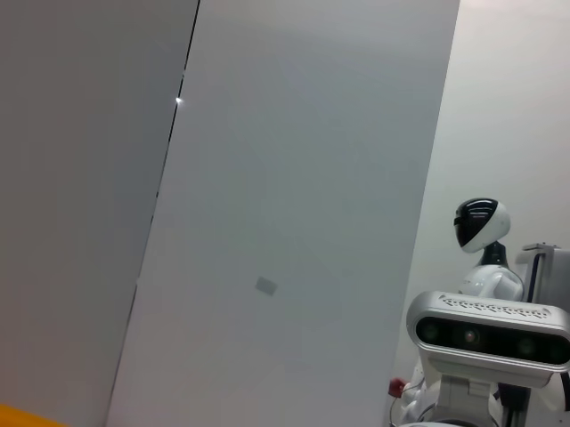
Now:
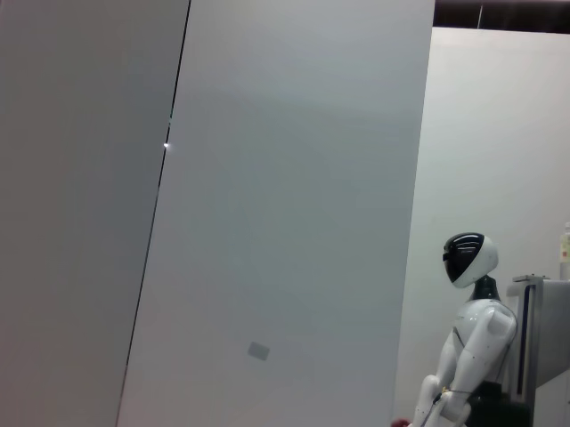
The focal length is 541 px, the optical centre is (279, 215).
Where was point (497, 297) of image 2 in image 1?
[505, 264]
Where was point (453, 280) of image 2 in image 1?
[463, 245]
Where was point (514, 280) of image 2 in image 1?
[524, 249]
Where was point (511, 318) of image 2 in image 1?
[518, 285]
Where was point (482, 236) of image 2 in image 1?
[495, 202]
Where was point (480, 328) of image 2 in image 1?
[486, 293]
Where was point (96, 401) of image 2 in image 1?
[104, 322]
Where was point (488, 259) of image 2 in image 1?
[500, 225]
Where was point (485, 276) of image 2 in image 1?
[495, 242]
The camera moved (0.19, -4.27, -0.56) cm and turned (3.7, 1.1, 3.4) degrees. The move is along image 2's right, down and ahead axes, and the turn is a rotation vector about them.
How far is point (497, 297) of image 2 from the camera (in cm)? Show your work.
Same point in image 1: (505, 264)
Lens distortion: small
Corrected for the turn = (505, 264) rotated by (-3.7, -1.1, -3.4) degrees = (498, 286)
Shift in y = 286 - 297 = -11 px
Pixels from centre = 286 - 215 = 71 px
Depth = (focal length × move down - pixels from centre × move ahead) / shift = (541 × (-4.27) - 71 × (-0.56)) / (-11) = (-2310.07 - (-39.76)) / (-11) = -2270.31 / (-11) = 206.4 cm
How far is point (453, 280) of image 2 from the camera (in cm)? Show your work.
Same point in image 1: (463, 245)
Lens distortion: small
Corrected for the turn = (463, 245) rotated by (-3.7, -1.1, -3.4) degrees = (455, 269)
Shift in y = 269 - 280 = -11 px
Pixels from centre = 269 - 215 = 54 px
Depth = (focal length × move down - pixels from centre × move ahead) / shift = (541 × (-4.27) - 54 × (-0.56)) / (-11) = (-2310.07 - (-30.24)) / (-11) = -2279.83 / (-11) = 207.3 cm
